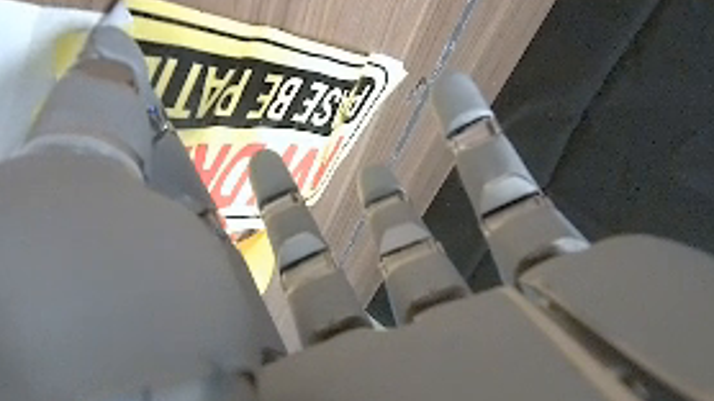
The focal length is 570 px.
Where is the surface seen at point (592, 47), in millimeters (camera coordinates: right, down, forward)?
(237, -147, 642)

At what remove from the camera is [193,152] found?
0.750ft

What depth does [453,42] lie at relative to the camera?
0.435 meters

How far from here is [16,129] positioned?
0.478ft

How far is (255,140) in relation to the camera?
0.867 feet

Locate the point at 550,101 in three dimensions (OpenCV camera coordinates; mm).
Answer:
(212, -103, 693)

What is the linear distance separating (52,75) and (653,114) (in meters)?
0.624

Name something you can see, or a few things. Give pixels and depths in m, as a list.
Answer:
- sticker (255, 101): 0.243 m

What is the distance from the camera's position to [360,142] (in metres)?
0.408

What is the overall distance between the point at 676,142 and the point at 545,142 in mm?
128

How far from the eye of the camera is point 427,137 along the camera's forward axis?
56.2cm

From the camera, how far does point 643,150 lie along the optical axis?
662 millimetres

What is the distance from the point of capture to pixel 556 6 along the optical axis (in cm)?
64.1

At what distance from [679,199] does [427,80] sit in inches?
14.46

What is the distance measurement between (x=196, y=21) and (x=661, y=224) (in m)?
0.636
